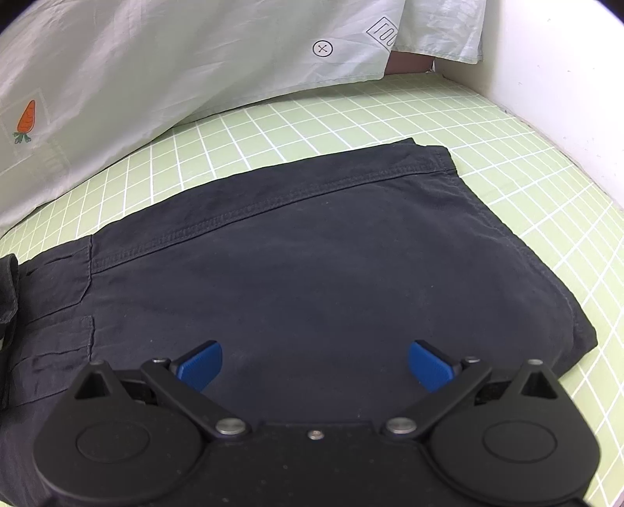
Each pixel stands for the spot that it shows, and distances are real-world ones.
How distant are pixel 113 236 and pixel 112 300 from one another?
0.063m

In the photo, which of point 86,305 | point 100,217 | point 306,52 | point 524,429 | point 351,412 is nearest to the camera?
point 524,429

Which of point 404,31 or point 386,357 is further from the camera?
point 404,31

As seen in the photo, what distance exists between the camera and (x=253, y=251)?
211mm

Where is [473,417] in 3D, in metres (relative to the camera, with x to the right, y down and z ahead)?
(0.035, 0.033, 0.053)

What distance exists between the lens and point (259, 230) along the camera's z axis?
22.1cm

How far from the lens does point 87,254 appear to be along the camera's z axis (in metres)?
0.203

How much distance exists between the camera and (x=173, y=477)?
3.7 centimetres

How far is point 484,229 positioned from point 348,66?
1.053 feet

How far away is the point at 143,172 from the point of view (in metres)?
0.316

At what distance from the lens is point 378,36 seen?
0.315 m

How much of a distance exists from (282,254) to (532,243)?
0.238 metres

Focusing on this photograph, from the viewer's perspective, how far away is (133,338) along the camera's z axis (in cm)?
17.3

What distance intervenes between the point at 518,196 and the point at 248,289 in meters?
0.301

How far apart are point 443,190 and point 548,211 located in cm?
14.8

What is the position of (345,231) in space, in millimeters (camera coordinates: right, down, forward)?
(21, -30, 219)

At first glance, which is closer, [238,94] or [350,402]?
[350,402]

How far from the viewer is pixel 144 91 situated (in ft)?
0.932

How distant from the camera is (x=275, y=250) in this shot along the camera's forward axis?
21.1cm

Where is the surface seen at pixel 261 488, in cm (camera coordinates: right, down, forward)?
(-1.0, 3.7, 3.8)

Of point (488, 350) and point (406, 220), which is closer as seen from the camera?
point (488, 350)

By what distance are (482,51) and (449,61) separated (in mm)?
97

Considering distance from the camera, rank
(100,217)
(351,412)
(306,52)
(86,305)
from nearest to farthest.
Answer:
(351,412) → (86,305) → (100,217) → (306,52)
